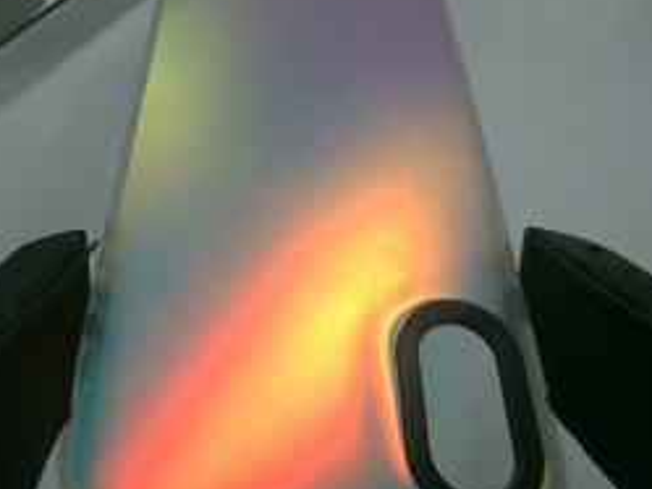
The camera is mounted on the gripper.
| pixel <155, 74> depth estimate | 115 millimetres |
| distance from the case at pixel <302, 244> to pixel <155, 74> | 54 millimetres |
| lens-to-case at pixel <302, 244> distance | 90 millimetres |
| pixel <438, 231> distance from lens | 93 millimetres |
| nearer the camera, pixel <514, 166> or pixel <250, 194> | Pixel <250, 194> |
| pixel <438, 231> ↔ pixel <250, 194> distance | 31 millimetres |
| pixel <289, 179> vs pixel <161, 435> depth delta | 22 millimetres |
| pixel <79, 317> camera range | 80 millimetres |
